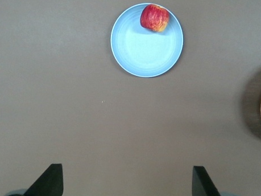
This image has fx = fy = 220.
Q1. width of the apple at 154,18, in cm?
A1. 6.7 cm.

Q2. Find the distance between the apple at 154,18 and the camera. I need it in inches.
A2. 21.5 in.

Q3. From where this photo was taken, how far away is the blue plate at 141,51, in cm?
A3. 62.5 cm.

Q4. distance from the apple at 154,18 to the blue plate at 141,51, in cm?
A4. 10.7 cm.

